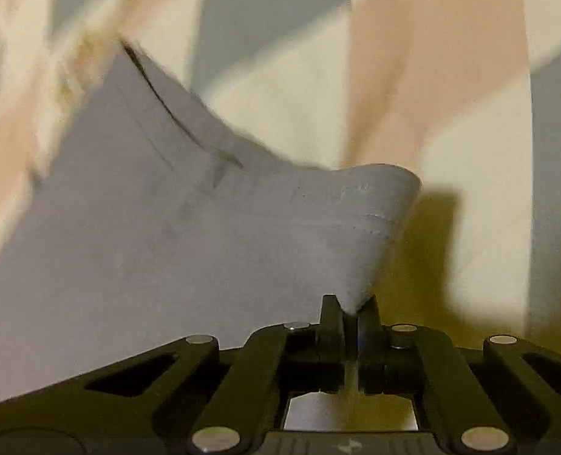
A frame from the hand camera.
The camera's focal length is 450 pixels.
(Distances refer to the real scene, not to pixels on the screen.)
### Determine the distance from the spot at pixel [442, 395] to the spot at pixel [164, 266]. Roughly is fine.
21 centimetres

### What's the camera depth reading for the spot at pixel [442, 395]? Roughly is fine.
7 centimetres

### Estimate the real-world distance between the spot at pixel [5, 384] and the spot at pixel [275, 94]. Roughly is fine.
32 centimetres

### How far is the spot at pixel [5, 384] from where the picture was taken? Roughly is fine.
32 centimetres

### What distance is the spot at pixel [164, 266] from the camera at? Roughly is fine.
25 centimetres

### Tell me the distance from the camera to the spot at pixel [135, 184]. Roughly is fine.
29 centimetres

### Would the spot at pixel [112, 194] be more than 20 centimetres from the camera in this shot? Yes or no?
yes

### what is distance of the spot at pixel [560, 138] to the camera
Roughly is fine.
16 centimetres

